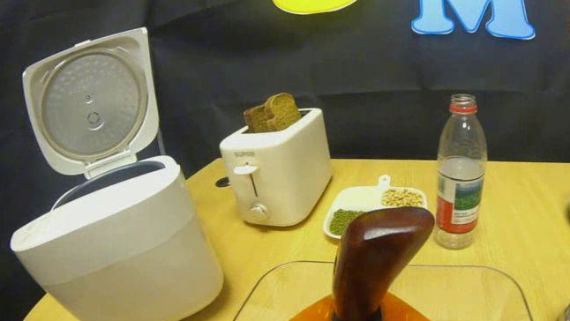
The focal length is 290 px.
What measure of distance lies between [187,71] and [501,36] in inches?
41.04

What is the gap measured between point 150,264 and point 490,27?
3.047 feet

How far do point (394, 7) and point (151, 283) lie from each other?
876mm

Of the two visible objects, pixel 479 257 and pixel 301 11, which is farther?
pixel 301 11

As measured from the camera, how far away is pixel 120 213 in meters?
0.249

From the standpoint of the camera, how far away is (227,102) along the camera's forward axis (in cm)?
98.0

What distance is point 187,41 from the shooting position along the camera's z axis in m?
0.921

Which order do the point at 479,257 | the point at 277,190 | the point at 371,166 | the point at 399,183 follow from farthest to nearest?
the point at 371,166 > the point at 399,183 > the point at 277,190 > the point at 479,257

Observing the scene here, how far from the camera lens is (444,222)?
32.8 cm

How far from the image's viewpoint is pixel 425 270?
1.019 feet

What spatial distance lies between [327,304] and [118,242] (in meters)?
0.234

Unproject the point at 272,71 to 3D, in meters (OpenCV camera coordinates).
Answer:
(-0.052, -0.319, 0.874)

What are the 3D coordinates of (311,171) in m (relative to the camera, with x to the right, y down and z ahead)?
(0.049, 0.023, 0.521)

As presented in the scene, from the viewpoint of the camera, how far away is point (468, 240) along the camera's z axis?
320mm

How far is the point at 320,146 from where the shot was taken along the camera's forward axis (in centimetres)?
56.2

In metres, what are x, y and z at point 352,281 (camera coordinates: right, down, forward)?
(0.021, 0.048, 0.088)

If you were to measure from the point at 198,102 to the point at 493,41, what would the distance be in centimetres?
100.4

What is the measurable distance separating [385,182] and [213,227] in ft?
1.203

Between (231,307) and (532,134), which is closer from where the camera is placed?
(231,307)

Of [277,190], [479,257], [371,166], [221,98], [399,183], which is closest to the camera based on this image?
[479,257]

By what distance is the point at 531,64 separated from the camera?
0.523 m

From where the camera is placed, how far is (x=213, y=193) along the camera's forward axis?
0.689 m

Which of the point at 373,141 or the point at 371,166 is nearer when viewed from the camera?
the point at 371,166
